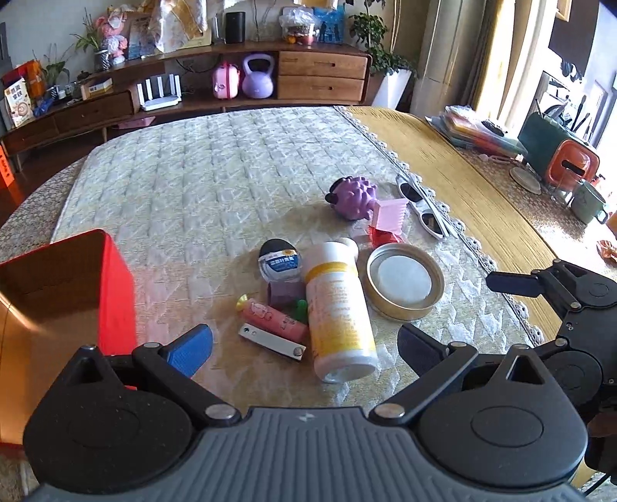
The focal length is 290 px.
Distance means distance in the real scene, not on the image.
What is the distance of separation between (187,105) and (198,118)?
1.190 metres

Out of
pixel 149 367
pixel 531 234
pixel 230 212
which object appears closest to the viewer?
pixel 149 367

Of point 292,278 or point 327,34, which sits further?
point 327,34

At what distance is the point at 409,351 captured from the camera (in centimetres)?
12.0

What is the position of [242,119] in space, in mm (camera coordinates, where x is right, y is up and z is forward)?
(-120, 261, 495)

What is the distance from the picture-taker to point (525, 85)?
113.4cm

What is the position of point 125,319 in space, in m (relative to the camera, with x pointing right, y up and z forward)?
(-0.145, -0.050, 0.197)

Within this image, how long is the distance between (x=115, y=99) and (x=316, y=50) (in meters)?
1.163

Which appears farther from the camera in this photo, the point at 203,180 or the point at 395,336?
the point at 203,180

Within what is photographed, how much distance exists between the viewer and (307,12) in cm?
118.2

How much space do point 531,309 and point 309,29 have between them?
1.670 meters

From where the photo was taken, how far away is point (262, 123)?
1.599ft

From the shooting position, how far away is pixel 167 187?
349 millimetres

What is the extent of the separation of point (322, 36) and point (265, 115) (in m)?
1.438

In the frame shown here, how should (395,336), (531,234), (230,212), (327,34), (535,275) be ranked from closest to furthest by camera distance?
(535,275)
(395,336)
(230,212)
(531,234)
(327,34)

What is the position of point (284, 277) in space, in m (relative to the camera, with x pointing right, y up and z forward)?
(-0.018, -0.017, 0.252)

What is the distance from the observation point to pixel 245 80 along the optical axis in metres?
1.365

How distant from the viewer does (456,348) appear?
0.296ft

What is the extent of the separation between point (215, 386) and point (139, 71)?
1.804 meters

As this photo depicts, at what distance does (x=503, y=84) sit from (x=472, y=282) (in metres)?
1.672

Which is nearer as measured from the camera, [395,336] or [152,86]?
[395,336]

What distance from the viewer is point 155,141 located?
41.8 cm

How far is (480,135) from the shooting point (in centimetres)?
50.3
